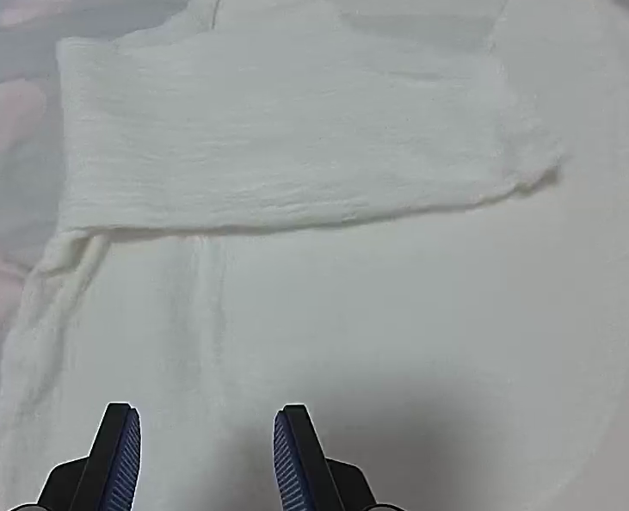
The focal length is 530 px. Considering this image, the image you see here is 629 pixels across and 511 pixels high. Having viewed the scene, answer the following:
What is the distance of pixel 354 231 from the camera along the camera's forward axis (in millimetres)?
288

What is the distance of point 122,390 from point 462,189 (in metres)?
0.217

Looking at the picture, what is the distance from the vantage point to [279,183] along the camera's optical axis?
0.303 metres

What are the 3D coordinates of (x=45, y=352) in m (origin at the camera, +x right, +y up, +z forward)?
(-0.140, -0.051, 0.251)

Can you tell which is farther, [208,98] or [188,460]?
[208,98]

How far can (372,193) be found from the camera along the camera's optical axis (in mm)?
299

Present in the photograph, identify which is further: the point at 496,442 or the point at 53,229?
the point at 53,229

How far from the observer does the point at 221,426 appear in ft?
0.777

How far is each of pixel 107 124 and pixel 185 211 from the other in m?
0.095

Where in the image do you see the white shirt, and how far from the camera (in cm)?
(377, 302), 26.8 cm

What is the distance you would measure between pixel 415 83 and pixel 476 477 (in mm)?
246

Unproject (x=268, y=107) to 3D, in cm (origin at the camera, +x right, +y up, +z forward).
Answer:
(-2.7, 9.5, 33.3)

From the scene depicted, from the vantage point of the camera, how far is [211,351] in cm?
25.5

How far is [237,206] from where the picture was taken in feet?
0.968

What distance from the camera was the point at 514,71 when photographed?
0.355 meters

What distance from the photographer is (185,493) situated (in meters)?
0.221

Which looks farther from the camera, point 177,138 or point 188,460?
point 177,138

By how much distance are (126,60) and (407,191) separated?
22.7cm
